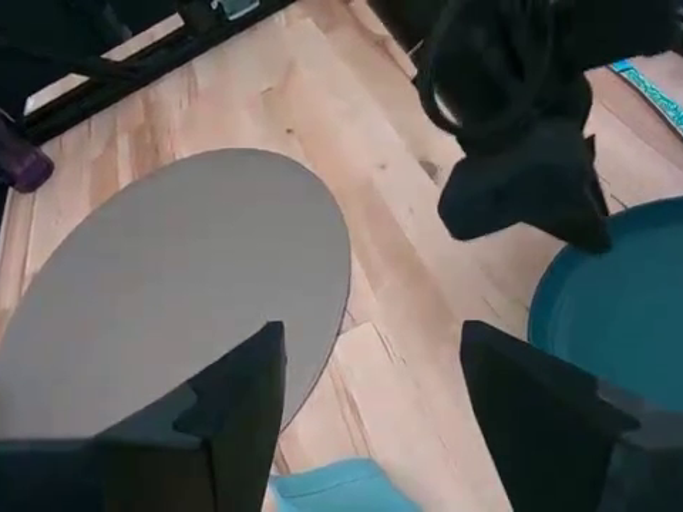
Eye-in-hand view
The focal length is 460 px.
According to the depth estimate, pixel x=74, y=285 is 480 millimetres from the camera.
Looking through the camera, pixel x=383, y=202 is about 406 millimetres away.
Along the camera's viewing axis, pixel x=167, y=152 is 562 millimetres out.
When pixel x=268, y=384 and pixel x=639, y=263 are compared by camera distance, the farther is pixel x=639, y=263.
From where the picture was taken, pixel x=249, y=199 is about 463 millimetres away.
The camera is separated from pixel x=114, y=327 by 427 millimetres.
